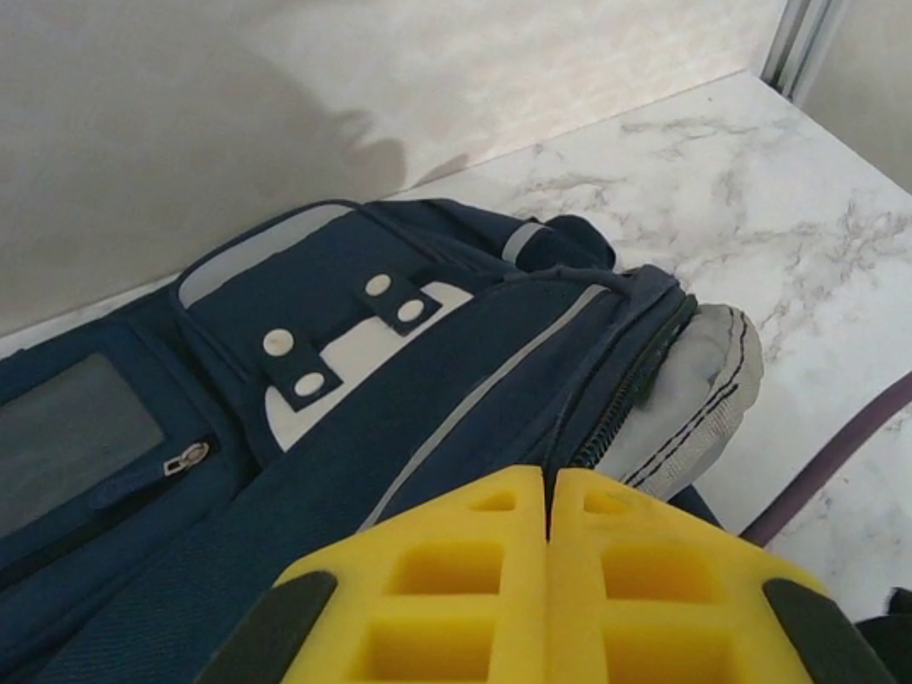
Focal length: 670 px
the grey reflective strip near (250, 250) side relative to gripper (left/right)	left
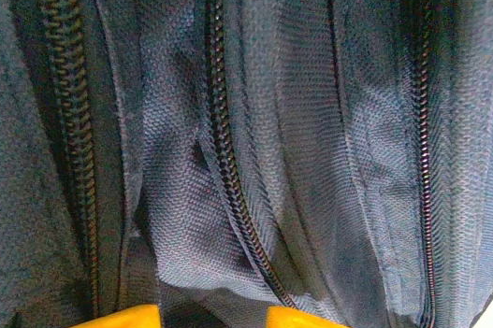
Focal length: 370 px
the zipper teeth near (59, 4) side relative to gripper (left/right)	left
